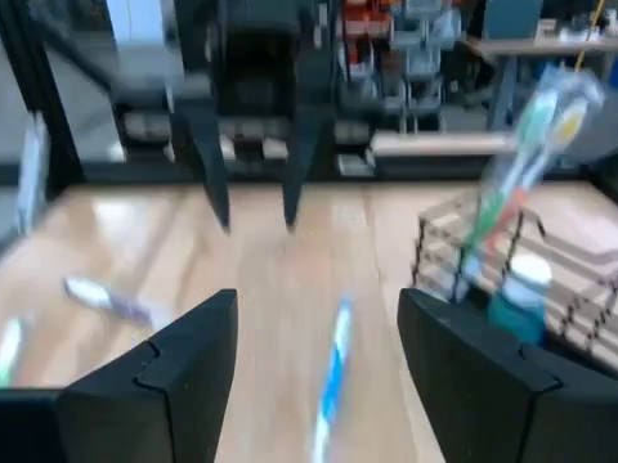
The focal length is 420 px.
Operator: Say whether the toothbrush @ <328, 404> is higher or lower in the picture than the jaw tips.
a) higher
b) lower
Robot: b)
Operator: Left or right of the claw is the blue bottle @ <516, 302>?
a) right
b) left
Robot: a)
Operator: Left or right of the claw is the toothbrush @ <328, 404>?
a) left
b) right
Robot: b)
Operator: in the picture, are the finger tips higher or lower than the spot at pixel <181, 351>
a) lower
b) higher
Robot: b)
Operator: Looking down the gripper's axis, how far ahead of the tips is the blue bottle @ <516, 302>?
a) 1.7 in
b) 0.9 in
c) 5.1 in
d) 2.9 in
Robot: c)
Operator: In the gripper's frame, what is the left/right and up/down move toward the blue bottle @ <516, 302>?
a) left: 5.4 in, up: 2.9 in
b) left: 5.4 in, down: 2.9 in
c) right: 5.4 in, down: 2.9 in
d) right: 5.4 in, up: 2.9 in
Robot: c)
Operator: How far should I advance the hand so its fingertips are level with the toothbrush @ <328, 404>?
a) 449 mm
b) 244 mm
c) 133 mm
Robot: c)
